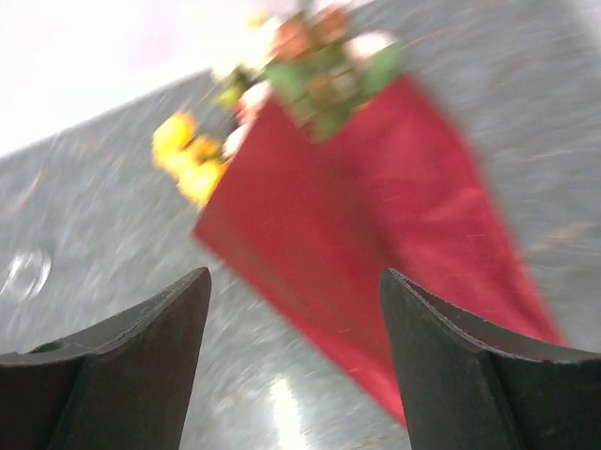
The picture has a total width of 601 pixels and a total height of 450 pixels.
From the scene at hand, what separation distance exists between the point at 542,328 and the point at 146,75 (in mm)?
615

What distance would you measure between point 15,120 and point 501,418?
0.753 metres

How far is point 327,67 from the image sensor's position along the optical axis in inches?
15.89

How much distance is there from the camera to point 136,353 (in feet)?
0.270

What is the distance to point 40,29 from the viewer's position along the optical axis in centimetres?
47.2

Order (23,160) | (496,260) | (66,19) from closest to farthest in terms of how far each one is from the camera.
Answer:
(496,260) → (66,19) → (23,160)

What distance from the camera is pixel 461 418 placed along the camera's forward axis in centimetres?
7.7

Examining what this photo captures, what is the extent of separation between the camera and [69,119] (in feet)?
1.996

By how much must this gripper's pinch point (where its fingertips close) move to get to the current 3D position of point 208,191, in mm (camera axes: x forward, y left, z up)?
(245, 94, 57)

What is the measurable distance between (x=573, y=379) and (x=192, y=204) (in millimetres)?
478

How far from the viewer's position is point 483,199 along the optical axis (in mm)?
362

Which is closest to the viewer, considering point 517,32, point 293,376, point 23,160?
point 293,376

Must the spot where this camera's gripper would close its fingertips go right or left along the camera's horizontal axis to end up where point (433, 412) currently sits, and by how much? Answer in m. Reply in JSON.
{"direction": "right", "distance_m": 0.036}

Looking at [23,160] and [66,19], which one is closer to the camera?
[66,19]

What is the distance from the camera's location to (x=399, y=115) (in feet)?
1.269

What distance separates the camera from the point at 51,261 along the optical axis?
531 mm

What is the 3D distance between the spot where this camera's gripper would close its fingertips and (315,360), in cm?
26.0

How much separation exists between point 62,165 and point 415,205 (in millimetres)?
549

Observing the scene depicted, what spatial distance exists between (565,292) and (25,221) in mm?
719

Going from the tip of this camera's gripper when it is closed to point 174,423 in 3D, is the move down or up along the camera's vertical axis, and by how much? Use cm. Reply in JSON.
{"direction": "down", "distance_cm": 3.7}

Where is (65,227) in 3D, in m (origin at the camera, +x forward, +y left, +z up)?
(0.543, 0.349, -0.002)

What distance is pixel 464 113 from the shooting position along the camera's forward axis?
41.6cm

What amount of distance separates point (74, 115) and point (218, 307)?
432 millimetres

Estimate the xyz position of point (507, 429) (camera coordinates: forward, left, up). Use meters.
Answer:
(0.063, -0.036, -0.036)

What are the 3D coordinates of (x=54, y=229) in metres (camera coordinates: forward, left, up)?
(0.548, 0.368, -0.005)

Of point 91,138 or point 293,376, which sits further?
point 91,138

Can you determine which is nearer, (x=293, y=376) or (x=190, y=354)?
(x=190, y=354)
